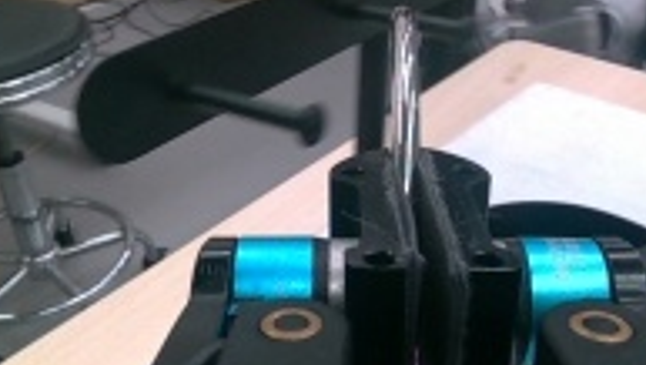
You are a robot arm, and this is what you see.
The range offset of the spot at (98, 256) beyond the spot at (296, 21) is 116cm.
Seen from the camera, the spot at (8, 276) lies at a depth of 130cm.
The spot at (386, 316) has a depth from the camera of 8cm.
The estimated depth of the spot at (78, 232) from the camera is 142cm.
